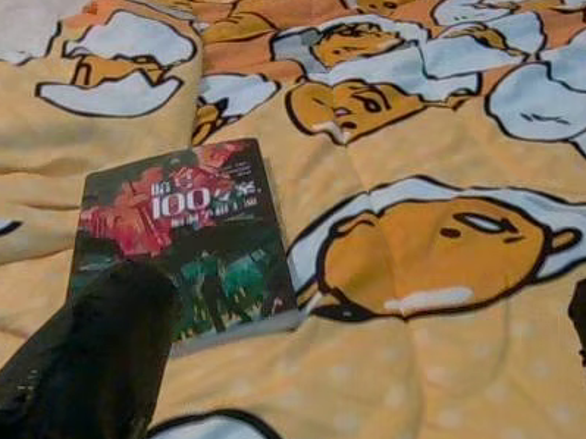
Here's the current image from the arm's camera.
Query: Which is further into the scene, the surface at (x=552, y=410) or the surface at (x=357, y=2)?
Result: surface at (x=357, y=2)
Query: Does the surface at (x=404, y=297) fall at a range of less than 20 inches from the camera? Yes or no?
Result: Yes.
Query: which is nearer, the surface at (x=47, y=91) or the surface at (x=188, y=432)
Result: surface at (x=188, y=432)
Query: Taking depth into account, what's the distance between the surface at (x=241, y=375) and the surface at (x=552, y=410)? [inches] Round it.
Result: 6
Query: The surface at (x=241, y=375) is how far from the camera? [inches] Round it.
Result: 12
